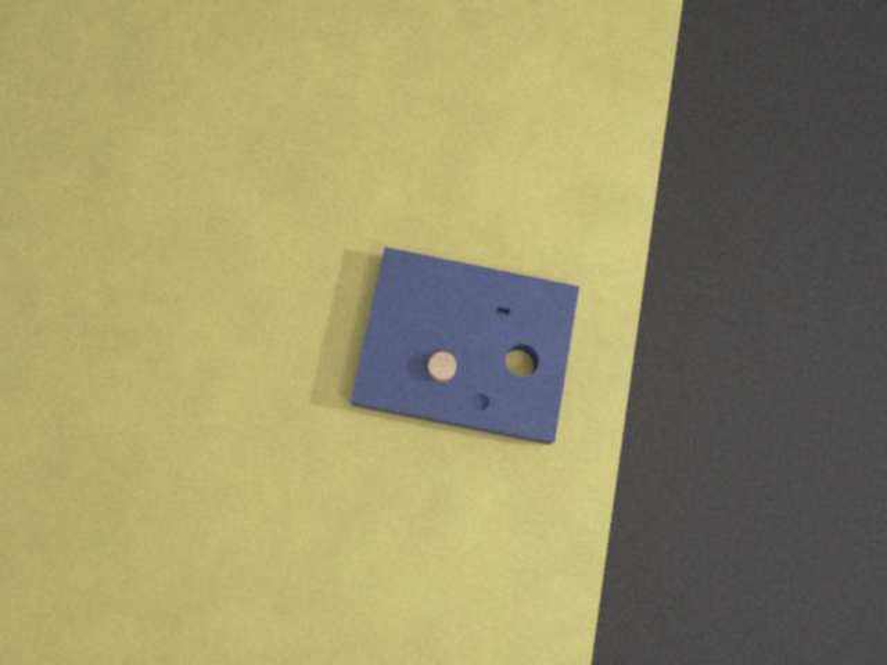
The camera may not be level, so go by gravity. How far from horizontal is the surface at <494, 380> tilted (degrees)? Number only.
0

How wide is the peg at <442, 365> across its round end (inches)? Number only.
1

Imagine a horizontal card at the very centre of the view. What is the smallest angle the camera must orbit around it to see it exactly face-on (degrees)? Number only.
13

